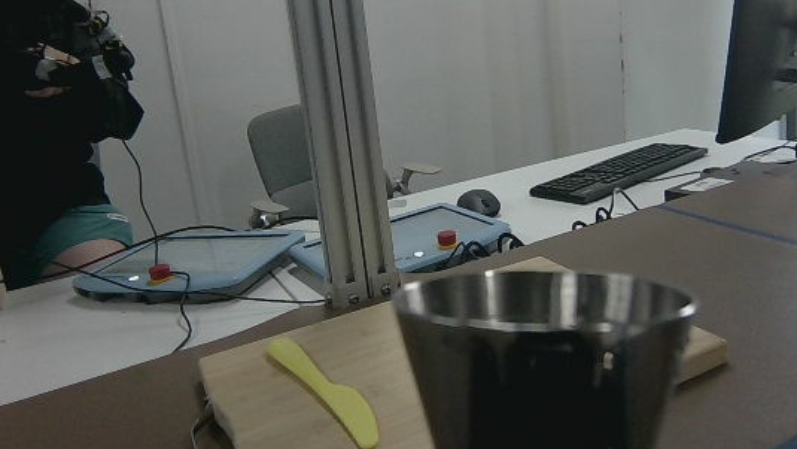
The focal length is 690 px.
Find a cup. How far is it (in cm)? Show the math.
Pixel: (547, 369)
Edges: (422, 398), (666, 398)
Span in pixels = 666 - 422 = 244 px
Actual span: about 6.9 cm
Distance from the camera = focal length * actual span / span in pixels = 690 * 6.9 / 244 = 19.5 cm
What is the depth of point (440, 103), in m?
2.913
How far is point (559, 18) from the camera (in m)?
2.687
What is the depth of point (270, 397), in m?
0.480
